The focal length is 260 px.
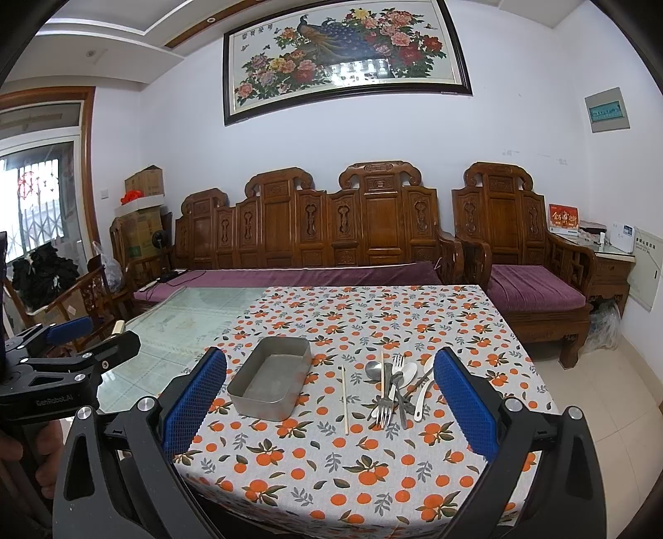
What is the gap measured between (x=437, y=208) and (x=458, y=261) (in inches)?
25.44

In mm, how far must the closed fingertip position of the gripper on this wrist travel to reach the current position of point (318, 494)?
300

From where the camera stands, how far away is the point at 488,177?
1.301 m

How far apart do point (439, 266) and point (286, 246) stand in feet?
3.260

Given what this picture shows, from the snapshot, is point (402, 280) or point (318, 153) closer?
point (402, 280)

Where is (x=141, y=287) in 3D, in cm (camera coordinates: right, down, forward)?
(-144.8, 6.3, 157.3)

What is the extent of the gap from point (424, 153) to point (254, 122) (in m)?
1.227

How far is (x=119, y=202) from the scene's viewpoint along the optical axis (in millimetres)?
1767

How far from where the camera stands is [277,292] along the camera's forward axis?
3.285 feet

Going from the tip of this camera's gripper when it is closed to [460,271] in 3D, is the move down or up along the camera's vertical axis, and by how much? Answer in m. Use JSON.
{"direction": "up", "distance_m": 0.068}

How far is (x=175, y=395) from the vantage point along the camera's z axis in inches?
2.97

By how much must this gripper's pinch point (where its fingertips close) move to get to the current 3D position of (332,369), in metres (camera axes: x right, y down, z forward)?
(0.004, 0.162, 0.414)

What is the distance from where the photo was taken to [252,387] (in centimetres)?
49.5

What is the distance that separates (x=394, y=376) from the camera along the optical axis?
1.586 feet

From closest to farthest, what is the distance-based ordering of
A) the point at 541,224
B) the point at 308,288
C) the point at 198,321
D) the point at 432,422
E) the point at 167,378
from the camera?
the point at 432,422 → the point at 167,378 → the point at 198,321 → the point at 308,288 → the point at 541,224

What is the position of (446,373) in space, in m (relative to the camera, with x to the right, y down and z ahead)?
(0.053, 0.042, 0.101)

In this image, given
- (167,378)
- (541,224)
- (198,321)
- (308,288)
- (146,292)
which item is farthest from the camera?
(146,292)

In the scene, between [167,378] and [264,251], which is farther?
[264,251]

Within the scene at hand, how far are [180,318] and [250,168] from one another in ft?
4.262

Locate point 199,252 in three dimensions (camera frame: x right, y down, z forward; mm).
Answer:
(-1098, -227, 1937)

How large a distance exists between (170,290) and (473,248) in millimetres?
1816

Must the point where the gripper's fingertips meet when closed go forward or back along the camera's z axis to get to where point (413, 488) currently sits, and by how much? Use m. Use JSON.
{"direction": "forward", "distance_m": 0.125}

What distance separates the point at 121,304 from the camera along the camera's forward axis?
1720 mm

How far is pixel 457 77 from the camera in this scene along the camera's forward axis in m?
1.123

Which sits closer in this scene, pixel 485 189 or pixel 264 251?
pixel 485 189

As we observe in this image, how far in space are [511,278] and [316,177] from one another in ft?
4.426

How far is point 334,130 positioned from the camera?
1.489 metres
